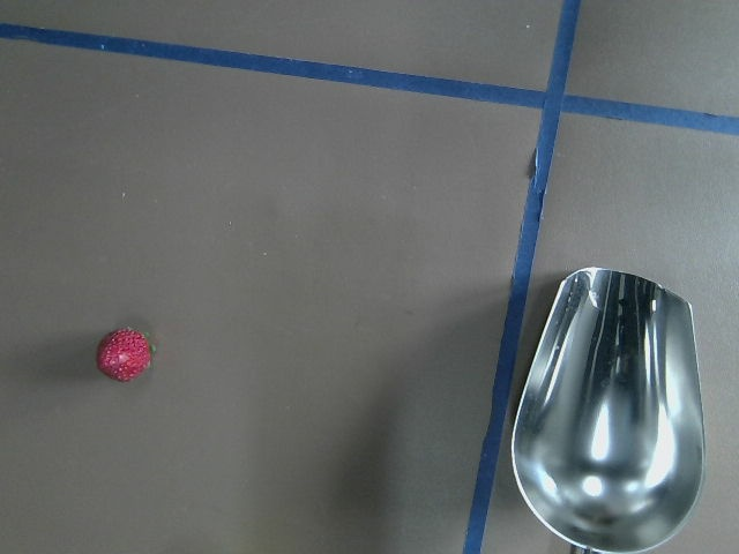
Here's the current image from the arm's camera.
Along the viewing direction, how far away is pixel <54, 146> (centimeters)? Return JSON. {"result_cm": 34.7}
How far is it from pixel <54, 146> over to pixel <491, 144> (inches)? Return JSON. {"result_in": 11.0}
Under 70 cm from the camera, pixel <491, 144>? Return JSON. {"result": true}
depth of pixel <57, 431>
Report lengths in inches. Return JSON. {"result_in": 13.8}
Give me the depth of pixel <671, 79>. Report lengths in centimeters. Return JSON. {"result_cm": 30.4}
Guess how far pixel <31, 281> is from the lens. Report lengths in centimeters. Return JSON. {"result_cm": 35.1}
